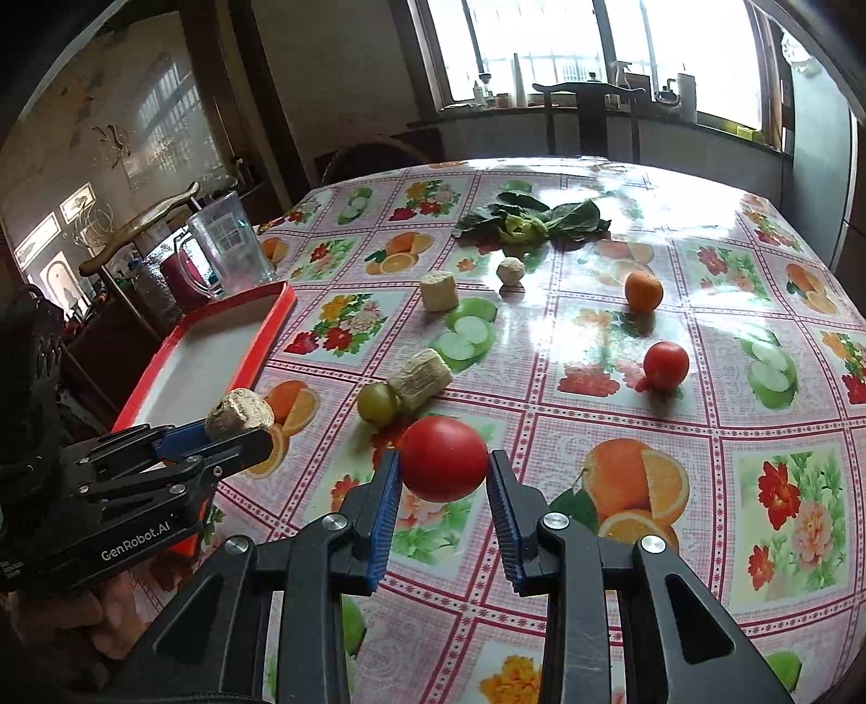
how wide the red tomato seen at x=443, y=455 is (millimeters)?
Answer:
31 mm
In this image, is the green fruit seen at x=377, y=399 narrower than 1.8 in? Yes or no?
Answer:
yes
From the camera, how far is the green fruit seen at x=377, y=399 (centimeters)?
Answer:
20.4 cm
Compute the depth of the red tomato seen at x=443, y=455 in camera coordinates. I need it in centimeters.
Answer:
10.9 cm
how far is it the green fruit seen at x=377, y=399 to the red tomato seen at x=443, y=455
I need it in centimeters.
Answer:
10.4 cm
